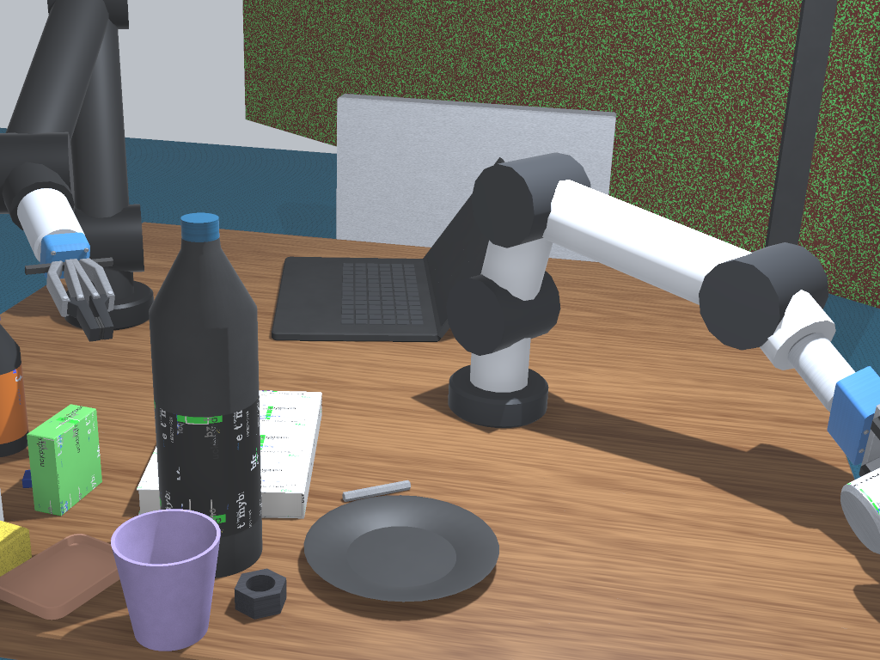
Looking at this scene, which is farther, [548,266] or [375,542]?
[548,266]

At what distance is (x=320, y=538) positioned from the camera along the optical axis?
3.333ft

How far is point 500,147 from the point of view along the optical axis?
2.80 meters

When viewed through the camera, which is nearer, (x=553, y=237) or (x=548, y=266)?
(x=553, y=237)

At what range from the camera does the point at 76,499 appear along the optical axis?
1078mm

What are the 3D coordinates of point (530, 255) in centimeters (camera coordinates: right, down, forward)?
(9.7, -8.0, 120.4)

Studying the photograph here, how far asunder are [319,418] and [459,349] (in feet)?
0.98

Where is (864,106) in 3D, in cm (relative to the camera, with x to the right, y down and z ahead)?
(136.9, -72.3, 362.3)

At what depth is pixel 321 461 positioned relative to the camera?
3.865ft

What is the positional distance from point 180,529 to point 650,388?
2.214 feet

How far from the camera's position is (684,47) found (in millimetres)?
4075

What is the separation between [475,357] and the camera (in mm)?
1278

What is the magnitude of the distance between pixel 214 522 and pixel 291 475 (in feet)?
0.65

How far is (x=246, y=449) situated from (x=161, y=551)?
0.352ft

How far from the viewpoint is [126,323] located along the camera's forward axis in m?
1.50

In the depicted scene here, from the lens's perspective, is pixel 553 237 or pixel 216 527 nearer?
pixel 216 527

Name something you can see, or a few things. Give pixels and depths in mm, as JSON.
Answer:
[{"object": "laptop", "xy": [379, 290], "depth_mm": 1650}, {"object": "cup", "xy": [171, 589], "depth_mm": 849}]

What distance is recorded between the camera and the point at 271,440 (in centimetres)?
115.9
